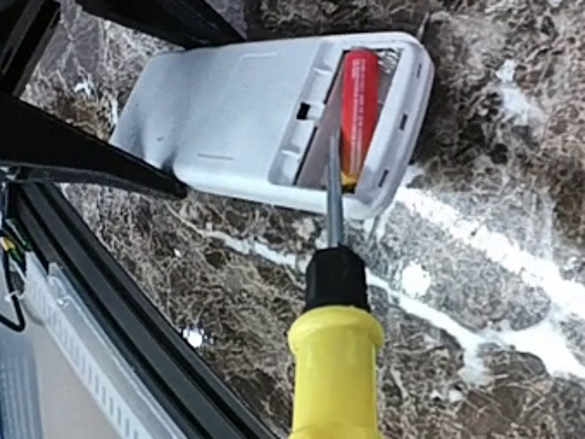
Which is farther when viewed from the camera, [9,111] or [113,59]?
[113,59]

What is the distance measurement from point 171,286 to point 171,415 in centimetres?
8.0

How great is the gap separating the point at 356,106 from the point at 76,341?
12.68 inches

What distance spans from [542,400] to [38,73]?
0.396 metres

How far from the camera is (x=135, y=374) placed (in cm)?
34.0

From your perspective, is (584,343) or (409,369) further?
(409,369)

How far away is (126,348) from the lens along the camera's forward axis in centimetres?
34.3

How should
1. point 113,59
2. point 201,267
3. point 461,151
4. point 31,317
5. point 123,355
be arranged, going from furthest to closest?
1. point 31,317
2. point 123,355
3. point 113,59
4. point 201,267
5. point 461,151

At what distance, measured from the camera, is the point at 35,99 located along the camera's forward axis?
1.364ft

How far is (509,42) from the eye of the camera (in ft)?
0.478

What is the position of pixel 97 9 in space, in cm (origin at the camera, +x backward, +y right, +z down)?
(-20.9, -7.5, -7.9)

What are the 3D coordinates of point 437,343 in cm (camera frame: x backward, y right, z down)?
(-17.7, 4.5, 3.9)

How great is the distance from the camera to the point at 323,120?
16.6 cm

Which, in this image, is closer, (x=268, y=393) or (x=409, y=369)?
(x=409, y=369)

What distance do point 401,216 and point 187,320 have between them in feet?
0.475

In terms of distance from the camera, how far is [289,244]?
0.222m

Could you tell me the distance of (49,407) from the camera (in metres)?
0.496

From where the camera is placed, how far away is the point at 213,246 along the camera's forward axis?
25.9cm

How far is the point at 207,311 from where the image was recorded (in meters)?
0.271

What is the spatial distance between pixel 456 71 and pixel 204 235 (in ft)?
0.472

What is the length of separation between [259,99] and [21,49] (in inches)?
3.78

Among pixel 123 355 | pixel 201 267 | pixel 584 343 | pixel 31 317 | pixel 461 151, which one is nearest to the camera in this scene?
pixel 584 343

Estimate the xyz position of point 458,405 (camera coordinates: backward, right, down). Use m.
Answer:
(-0.175, 0.052, 0.059)
